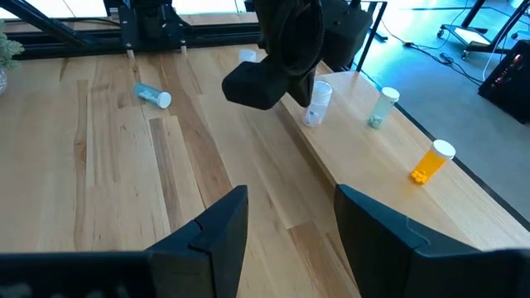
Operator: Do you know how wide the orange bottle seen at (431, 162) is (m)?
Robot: Roughly 0.023m.
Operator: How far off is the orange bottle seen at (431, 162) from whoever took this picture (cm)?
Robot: Roughly 32.9cm.
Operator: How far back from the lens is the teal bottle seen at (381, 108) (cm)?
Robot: About 40.4cm from the camera.
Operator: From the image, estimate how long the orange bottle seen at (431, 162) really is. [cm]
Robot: 6.7cm, roughly.
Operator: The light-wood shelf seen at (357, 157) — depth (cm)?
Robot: 37.8cm or so.
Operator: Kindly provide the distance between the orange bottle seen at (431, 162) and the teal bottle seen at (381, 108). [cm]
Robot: Approximately 11.3cm.
